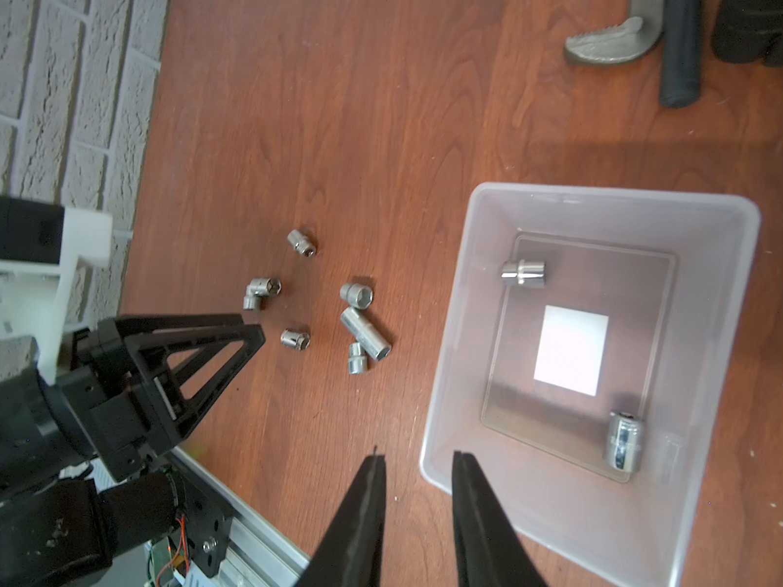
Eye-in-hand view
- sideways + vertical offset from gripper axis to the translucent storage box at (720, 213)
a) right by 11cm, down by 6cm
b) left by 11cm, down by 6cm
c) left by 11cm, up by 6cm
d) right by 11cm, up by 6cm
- d
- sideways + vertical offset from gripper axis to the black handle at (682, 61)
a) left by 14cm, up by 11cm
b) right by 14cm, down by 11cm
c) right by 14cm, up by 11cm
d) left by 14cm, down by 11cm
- c
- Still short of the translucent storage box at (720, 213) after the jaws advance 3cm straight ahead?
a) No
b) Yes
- b
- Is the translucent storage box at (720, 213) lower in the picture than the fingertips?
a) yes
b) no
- b
